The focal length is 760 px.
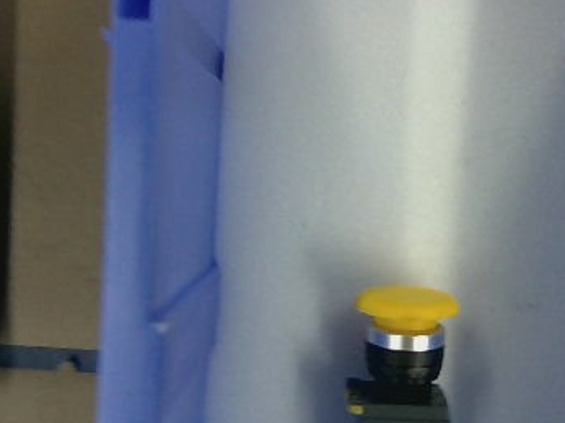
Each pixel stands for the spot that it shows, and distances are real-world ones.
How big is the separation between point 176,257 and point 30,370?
0.139m

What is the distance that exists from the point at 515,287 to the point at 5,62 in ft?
0.769

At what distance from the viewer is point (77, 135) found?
0.333 m

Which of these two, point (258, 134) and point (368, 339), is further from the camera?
point (258, 134)

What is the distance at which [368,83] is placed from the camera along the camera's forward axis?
0.303 meters

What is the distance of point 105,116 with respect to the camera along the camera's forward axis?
1.088 feet

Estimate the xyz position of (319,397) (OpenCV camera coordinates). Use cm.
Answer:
(1.5, 7.6, 30.8)

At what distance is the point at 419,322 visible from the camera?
277 mm

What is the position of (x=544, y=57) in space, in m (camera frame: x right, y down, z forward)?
(0.107, -0.063, 0.300)

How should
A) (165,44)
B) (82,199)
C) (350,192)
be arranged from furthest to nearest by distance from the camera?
(82,199) → (350,192) → (165,44)

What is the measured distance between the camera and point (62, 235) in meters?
0.335

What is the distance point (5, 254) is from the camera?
13.25 inches

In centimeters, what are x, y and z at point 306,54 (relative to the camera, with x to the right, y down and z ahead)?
(1.0, -6.3, 30.3)

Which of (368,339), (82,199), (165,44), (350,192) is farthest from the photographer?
(82,199)

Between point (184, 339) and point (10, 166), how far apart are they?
13.8 centimetres

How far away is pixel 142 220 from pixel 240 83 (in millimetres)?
117

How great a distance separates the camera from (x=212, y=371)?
1.017ft

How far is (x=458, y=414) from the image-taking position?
30.9cm

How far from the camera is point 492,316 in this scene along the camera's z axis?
30.5cm

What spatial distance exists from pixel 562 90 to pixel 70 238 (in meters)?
0.216

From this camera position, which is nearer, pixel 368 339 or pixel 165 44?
pixel 165 44

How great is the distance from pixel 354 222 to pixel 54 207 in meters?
0.130

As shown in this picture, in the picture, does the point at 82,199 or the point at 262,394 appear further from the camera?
the point at 82,199
